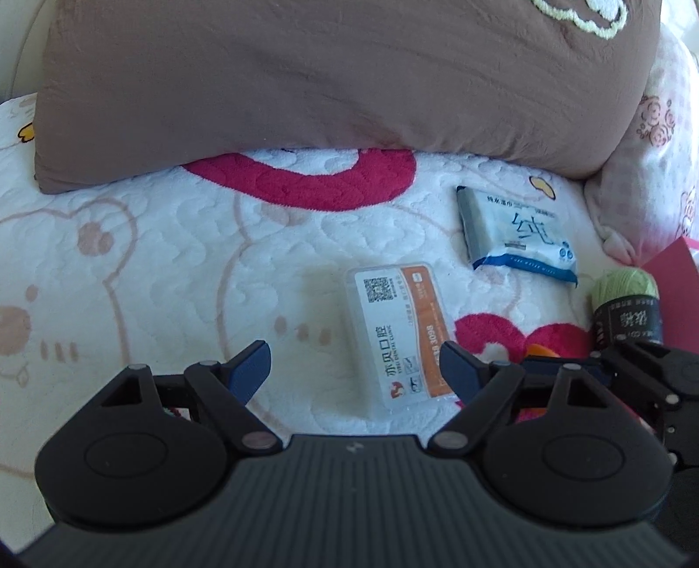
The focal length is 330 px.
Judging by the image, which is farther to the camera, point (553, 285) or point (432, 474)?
point (553, 285)

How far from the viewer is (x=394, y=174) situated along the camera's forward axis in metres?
0.27

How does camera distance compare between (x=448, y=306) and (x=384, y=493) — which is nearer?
(x=384, y=493)

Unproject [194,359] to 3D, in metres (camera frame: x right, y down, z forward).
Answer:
(-0.087, 0.051, 0.161)

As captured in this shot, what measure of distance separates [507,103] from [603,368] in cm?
22.1

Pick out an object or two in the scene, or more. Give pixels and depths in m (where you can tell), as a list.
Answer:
- big brown pillow [328,79]: 0.193 m
- black band [628,319]
- red box [673,280]

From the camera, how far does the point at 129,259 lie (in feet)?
0.57

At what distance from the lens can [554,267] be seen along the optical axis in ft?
0.80

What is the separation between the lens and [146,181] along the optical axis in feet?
0.67

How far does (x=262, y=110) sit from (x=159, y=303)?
0.470 ft

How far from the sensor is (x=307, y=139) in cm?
23.6

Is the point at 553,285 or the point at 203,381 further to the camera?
the point at 553,285

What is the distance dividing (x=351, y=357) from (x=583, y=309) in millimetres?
234

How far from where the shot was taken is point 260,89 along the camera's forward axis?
0.19 m

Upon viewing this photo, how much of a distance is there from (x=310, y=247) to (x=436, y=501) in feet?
0.60

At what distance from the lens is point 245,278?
0.19m

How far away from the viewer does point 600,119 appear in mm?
252

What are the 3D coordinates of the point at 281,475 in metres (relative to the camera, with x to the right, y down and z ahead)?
(-0.013, 0.038, 0.050)
